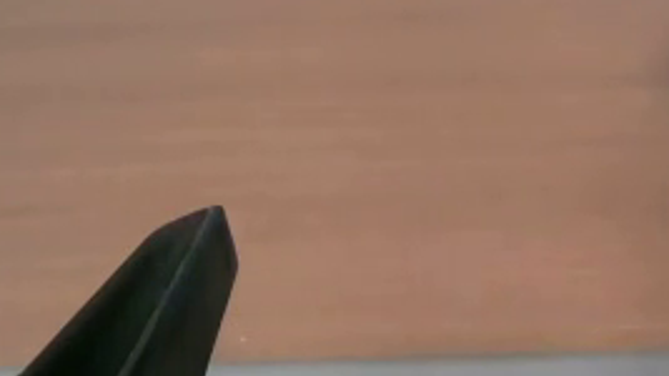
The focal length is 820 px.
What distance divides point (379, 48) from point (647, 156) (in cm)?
25.0

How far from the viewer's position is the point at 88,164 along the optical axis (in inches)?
23.46

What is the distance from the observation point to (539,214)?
1.620 feet

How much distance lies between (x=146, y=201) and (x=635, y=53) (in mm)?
387

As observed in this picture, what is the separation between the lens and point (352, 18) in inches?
28.91

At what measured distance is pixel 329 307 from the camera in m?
0.45

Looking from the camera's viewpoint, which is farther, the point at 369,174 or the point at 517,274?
the point at 369,174

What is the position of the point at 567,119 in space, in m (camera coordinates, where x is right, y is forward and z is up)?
(0.166, 0.572, 0.049)

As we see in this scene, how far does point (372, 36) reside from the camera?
704 millimetres

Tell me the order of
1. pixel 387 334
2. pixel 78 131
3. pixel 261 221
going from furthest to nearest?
1. pixel 78 131
2. pixel 261 221
3. pixel 387 334

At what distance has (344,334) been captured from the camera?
1.428ft

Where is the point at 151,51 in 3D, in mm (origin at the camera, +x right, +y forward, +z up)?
(-145, 721, 110)

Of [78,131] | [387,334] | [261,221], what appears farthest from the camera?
[78,131]

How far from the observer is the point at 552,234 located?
477 millimetres

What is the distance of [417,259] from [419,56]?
0.24 m

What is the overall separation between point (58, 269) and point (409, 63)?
1.000 ft

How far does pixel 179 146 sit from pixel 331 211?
13.9cm

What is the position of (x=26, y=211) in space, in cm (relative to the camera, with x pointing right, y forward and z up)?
(-19.2, 56.2, -1.7)

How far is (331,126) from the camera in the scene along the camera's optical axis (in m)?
0.60

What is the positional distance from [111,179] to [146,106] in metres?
0.09

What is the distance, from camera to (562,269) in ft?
1.49

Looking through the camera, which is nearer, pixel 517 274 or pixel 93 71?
pixel 517 274

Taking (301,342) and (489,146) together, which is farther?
(489,146)
